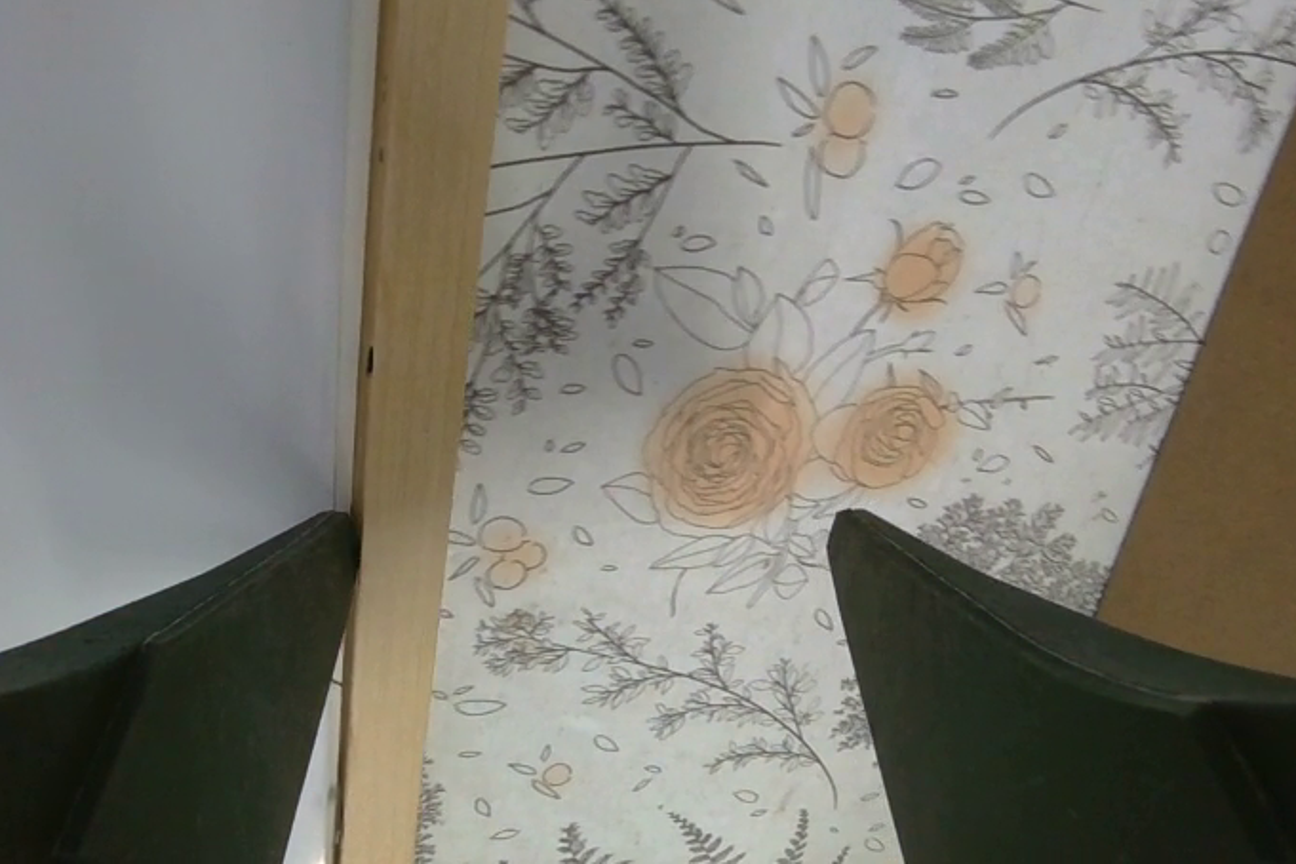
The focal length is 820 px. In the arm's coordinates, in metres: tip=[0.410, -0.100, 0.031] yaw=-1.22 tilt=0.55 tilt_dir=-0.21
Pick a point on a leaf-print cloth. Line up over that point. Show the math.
Leaf-print cloth: pixel (882, 170)
Where the gripper would land: (567, 469)
Gap right in the image ≈ 0.063 m
Gap up in the image ≈ 0.057 m
Image right, in the arm's axes = (cos(yaw), sin(yaw)) = (cos(-1.22), sin(-1.22)) = (0.344, -0.939)
Image up, in the arm's axes = (-sin(yaw), cos(yaw)) = (0.939, 0.344)
Move = gap right × image right + gap up × image up = 0.063 × (0.344, -0.939) + 0.057 × (0.939, 0.344) = (0.075, -0.040) m
Target = tip + move = (0.410, -0.100) + (0.075, -0.040) = (0.485, -0.140) m
Length of the move = √(0.075² + (-0.040)²) = 0.085 m
Lined up before the move (within 0.02 m)? 0.085 ≥ 0.02, so no
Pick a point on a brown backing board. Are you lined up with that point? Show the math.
Brown backing board: pixel (1262, 569)
Where the gripper would land: (567, 469)
Gap right in the image ≈ 0.159 m
Gap up in the image ≈ -0.034 m
Image right, in the arm's axes = (cos(yaw), sin(yaw)) = (cos(-1.22), sin(-1.22)) = (0.344, -0.939)
Image up, in the arm's axes = (-sin(yaw), cos(yaw)) = (0.939, 0.344)
Move = gap right × image right + gap up × image up = 0.159 × (0.344, -0.939) + (-0.034) × (0.939, 0.344) = (0.023, -0.161) m
Target = tip + move = (0.410, -0.100) + (0.023, -0.161) = (0.433, -0.261) m
Length of the move = √(0.023² + (-0.161)²) = 0.163 m
Lined up (within 0.02 m)? 0.163 ≥ 0.02, so no
